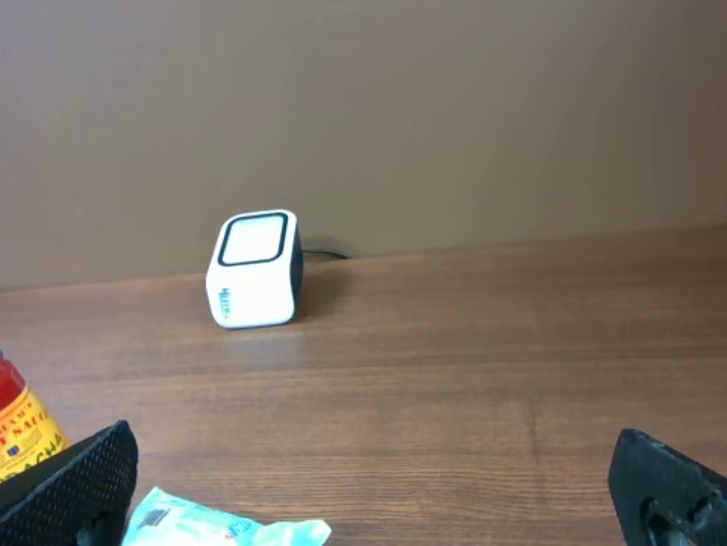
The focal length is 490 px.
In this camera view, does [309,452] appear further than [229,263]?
No

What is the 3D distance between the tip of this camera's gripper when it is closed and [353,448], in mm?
268

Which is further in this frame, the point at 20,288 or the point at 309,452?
the point at 20,288

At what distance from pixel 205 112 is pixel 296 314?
10.47 inches

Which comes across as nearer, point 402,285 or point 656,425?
point 656,425

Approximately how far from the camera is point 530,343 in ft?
1.395

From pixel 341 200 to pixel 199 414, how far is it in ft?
1.031

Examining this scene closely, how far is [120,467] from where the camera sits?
90 millimetres

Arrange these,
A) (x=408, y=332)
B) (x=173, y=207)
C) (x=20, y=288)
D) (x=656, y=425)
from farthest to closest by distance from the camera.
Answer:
(x=20, y=288)
(x=173, y=207)
(x=408, y=332)
(x=656, y=425)

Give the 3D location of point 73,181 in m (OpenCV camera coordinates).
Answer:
(-0.377, -0.119, 0.642)

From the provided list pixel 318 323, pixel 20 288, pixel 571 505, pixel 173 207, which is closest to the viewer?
pixel 571 505

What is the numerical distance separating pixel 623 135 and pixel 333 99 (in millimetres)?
331

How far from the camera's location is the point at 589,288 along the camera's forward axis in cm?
49.1

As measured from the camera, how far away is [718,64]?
1.654ft

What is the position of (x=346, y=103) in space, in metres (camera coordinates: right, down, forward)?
(-0.020, -0.194, 0.563)

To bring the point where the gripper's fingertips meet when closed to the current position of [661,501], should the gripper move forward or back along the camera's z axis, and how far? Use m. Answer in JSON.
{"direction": "back", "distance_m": 0.017}

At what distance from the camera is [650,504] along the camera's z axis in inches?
3.17

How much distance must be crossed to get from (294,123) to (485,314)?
0.312 m

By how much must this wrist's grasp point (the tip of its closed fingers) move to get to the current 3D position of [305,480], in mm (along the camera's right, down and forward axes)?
(-40, 103, 233)

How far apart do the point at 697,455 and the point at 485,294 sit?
0.246m

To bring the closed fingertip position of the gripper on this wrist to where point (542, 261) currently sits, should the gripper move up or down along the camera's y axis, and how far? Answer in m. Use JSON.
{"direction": "up", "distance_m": 0.048}

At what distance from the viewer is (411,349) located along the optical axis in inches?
17.49

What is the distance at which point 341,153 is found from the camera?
0.590 m

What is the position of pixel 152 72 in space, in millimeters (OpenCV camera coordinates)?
(-244, -232, 570)

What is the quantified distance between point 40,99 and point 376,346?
0.510m

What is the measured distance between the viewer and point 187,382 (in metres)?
0.449

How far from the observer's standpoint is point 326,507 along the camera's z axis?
0.306 m
